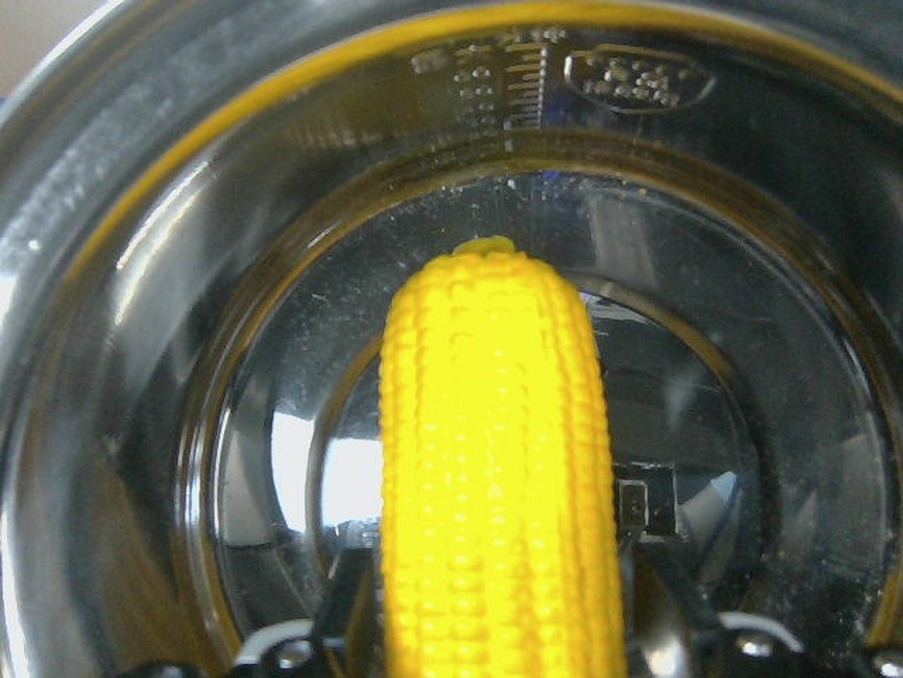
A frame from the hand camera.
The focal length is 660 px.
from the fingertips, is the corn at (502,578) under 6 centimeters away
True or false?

True.

